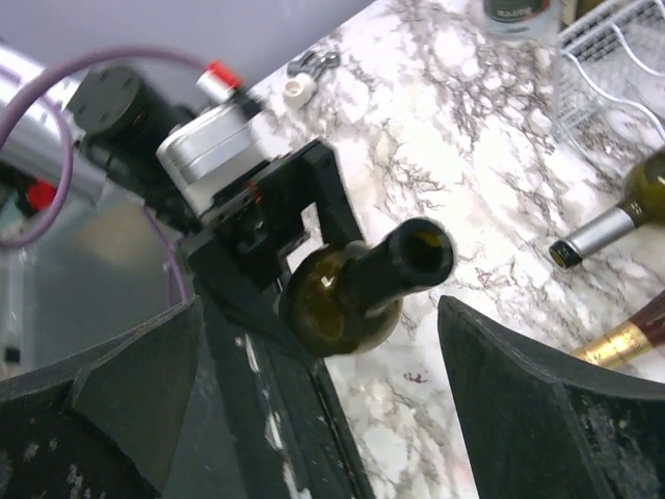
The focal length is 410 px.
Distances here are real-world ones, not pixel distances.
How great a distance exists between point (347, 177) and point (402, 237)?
0.430 metres

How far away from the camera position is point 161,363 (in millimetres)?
111

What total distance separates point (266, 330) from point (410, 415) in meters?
0.231

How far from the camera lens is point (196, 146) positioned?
0.205 metres

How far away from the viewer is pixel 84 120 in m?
0.260

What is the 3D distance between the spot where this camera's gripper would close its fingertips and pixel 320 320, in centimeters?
9.4

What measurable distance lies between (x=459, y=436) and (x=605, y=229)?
9.50 inches

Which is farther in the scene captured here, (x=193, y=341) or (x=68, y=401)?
(x=193, y=341)

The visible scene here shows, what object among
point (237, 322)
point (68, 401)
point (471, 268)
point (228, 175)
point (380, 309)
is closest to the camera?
point (68, 401)

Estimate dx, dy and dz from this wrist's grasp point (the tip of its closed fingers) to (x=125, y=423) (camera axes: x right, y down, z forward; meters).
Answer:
(-0.042, 0.020, -0.057)

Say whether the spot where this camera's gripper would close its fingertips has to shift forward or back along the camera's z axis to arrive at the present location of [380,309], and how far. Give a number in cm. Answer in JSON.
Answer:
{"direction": "forward", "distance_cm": 8.2}

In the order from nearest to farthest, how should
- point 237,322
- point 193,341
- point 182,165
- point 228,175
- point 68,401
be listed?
point 68,401
point 193,341
point 182,165
point 228,175
point 237,322

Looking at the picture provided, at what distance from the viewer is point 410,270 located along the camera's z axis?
15.9cm

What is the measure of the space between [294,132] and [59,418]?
24.69 inches

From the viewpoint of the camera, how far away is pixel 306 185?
0.293 meters

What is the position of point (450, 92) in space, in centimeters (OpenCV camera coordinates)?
(15.9, -22.3, 56.2)

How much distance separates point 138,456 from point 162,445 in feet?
0.047

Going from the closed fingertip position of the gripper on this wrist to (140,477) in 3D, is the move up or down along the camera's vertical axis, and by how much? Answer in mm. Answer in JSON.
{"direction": "down", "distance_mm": 36}

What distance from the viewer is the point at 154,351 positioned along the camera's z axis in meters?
0.107

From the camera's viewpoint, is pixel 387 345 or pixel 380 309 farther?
pixel 387 345

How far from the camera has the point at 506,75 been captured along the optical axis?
536 millimetres

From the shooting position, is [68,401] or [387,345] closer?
[68,401]

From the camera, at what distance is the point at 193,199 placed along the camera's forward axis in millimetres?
247

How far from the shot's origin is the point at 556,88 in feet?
1.348

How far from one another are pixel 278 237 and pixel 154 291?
0.422m

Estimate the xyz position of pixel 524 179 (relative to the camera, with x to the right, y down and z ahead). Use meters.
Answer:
(0.221, -0.086, 0.474)

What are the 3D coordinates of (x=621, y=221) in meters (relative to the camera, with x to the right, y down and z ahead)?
(0.259, -0.028, 0.365)
